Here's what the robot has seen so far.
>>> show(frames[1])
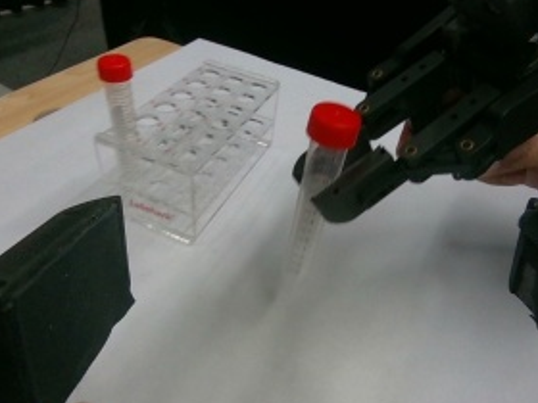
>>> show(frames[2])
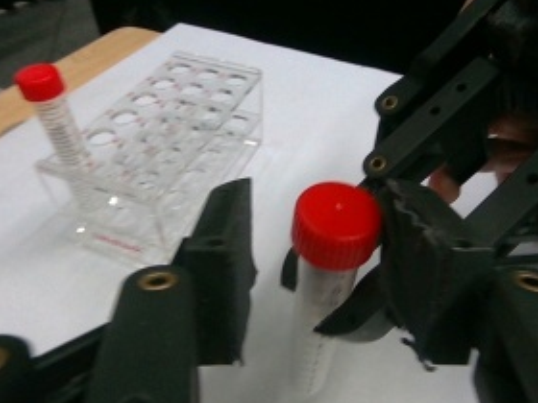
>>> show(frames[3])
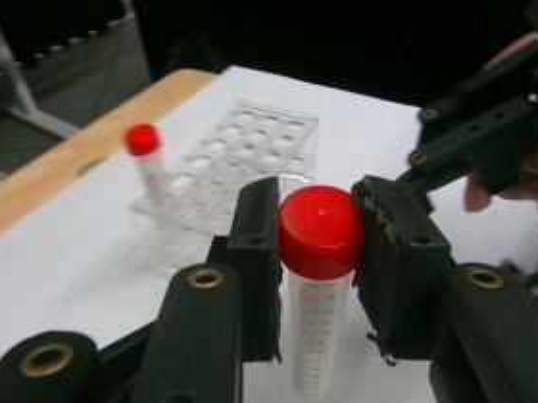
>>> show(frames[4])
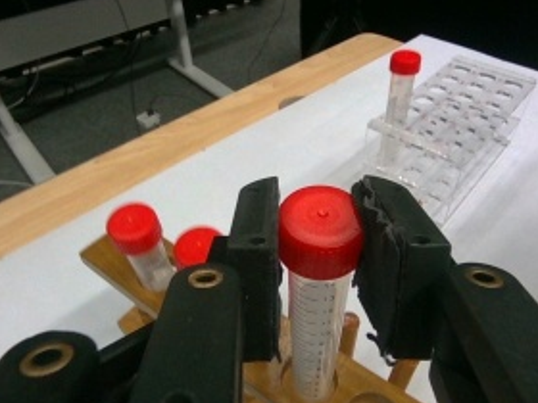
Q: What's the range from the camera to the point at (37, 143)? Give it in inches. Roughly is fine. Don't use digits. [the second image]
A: Fifteen inches
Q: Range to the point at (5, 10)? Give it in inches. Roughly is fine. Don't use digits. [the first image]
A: Eighty-one inches
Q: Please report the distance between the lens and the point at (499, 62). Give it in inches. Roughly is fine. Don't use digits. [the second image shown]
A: Five inches
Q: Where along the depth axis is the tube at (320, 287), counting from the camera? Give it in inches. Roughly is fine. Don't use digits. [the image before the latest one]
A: Four inches
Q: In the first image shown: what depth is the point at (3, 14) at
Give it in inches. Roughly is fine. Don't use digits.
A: Eighty-one inches
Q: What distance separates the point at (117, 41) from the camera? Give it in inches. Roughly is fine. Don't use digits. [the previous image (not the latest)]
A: Ninety inches
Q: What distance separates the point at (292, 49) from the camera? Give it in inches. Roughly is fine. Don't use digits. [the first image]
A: Forty-five inches
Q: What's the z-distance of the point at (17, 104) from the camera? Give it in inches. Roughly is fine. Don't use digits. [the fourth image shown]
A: Sixty-seven inches
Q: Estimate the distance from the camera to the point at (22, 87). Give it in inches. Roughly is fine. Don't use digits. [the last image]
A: Seventy-one inches
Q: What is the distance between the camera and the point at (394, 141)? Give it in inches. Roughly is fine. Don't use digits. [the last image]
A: Thirteen inches
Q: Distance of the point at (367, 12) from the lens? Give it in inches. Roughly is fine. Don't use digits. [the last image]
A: Fifty-nine inches
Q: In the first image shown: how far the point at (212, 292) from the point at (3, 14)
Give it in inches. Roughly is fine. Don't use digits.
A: Ninety-four inches
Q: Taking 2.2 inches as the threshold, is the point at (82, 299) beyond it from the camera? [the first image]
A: Yes
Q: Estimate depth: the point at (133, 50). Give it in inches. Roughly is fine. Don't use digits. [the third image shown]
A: Eighty-six inches
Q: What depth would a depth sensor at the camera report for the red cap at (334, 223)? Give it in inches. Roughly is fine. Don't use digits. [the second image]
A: Four inches
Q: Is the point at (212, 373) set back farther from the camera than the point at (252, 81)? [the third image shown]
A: No
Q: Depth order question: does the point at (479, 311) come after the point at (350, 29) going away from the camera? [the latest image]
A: No
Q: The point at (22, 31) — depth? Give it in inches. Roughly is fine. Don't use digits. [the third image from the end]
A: Seventy-six inches
